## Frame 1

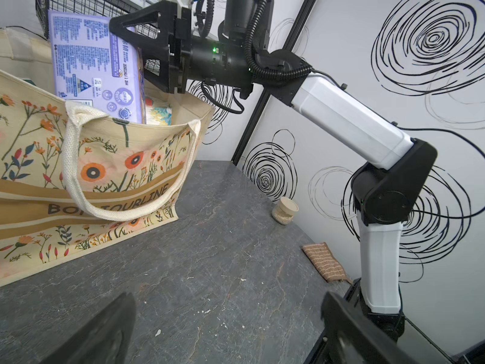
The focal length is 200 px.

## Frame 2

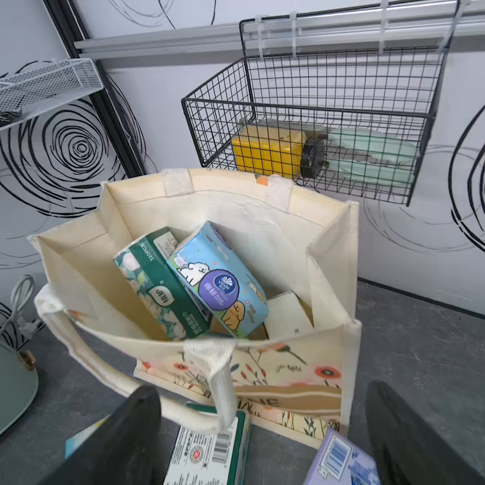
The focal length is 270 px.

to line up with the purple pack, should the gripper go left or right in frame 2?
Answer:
Right
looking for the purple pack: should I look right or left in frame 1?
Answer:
Left
